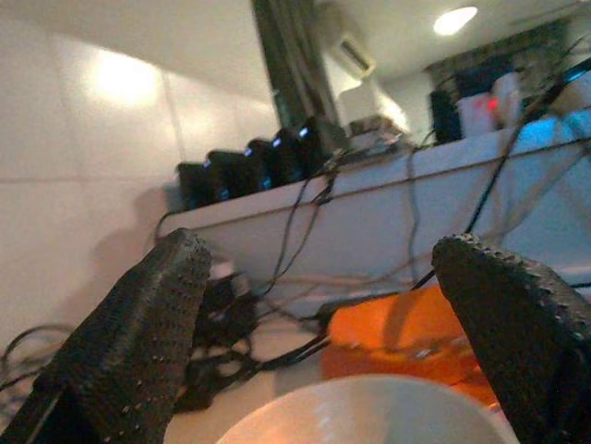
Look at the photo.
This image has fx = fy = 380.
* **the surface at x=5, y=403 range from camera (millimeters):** 500
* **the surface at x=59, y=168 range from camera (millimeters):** 625
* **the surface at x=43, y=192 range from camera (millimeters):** 595
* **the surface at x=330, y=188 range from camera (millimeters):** 566
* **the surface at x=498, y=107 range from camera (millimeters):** 525
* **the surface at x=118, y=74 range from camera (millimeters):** 779
